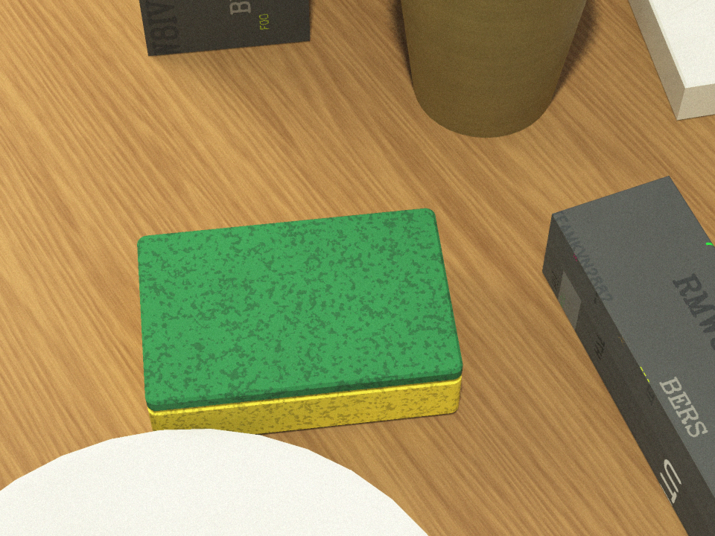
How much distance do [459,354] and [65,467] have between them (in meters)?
0.135

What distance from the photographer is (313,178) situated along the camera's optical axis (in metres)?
0.607

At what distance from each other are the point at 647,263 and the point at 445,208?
92 millimetres

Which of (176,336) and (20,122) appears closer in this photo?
(176,336)

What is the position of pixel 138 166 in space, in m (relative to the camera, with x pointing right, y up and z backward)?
(-0.085, 0.039, -0.611)

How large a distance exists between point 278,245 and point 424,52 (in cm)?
9.6

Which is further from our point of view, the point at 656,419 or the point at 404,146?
the point at 404,146

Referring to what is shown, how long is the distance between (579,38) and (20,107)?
9.00 inches

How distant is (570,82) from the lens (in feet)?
2.082

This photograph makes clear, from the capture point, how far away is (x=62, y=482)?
51.3 cm

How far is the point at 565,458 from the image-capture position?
539 mm

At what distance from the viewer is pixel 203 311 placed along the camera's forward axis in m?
0.537

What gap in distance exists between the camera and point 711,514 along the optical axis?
497 millimetres

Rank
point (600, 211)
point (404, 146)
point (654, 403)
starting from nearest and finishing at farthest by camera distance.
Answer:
1. point (654, 403)
2. point (600, 211)
3. point (404, 146)

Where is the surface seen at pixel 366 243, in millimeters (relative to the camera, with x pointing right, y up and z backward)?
(3, 8, -553)

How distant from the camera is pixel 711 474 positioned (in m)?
0.494

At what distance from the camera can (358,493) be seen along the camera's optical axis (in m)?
0.509

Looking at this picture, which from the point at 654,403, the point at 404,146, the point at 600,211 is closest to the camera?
the point at 654,403

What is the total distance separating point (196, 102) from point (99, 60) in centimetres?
4.6

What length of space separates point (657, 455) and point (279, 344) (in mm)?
132

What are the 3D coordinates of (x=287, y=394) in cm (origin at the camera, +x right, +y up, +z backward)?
(-2.3, -4.2, -52.2)

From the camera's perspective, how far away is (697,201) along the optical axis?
60.1cm
